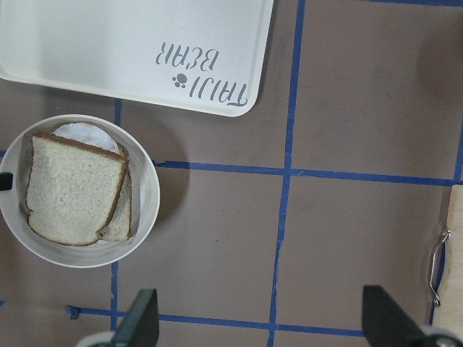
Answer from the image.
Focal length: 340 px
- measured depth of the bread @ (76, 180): 41.7 cm
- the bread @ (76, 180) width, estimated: 10.7 cm
